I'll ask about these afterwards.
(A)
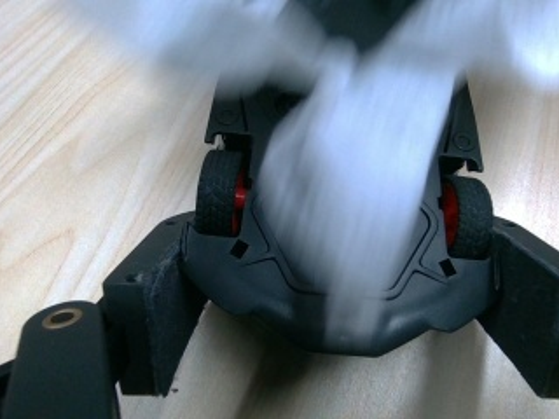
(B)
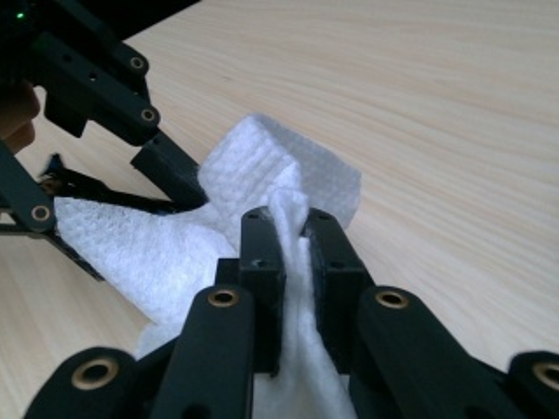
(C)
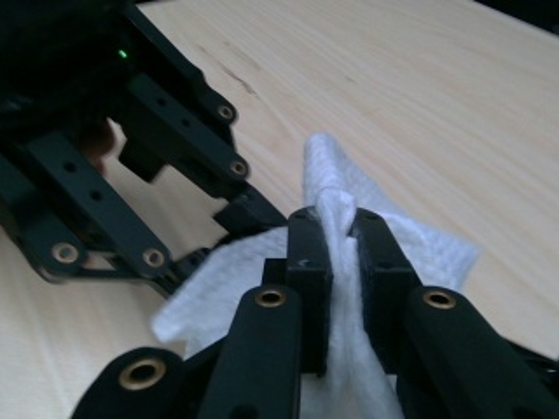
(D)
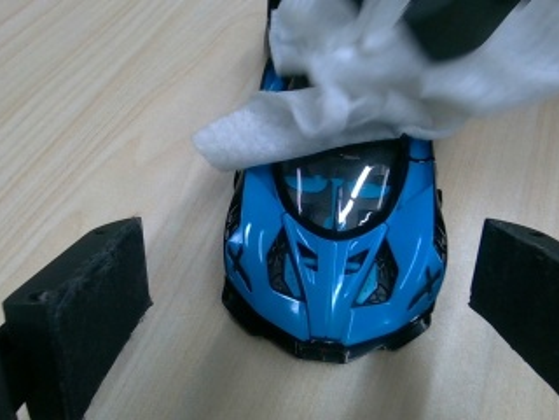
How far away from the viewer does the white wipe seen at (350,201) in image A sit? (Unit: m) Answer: 0.065
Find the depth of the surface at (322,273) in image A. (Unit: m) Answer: 0.069
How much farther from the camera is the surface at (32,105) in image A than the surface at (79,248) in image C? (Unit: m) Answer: 0.048
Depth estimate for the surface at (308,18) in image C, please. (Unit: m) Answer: 0.400
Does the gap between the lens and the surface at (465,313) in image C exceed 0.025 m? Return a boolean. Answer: true
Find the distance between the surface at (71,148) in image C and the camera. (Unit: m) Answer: 0.109
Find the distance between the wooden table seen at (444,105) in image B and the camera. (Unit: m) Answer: 0.276
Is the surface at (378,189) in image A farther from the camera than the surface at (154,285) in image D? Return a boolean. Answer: false
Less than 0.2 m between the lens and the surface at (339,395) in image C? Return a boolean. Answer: true
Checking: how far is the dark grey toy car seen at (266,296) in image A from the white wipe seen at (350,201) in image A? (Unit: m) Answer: 0.023
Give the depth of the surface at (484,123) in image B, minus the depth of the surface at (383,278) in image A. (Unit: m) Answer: 0.188
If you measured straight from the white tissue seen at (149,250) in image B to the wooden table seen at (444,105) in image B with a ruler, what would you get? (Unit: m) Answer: 0.245
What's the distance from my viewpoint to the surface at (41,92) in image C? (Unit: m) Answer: 0.106
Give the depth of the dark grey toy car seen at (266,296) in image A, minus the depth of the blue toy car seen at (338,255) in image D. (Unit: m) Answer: -0.044
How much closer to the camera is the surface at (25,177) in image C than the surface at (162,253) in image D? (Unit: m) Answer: 0.040
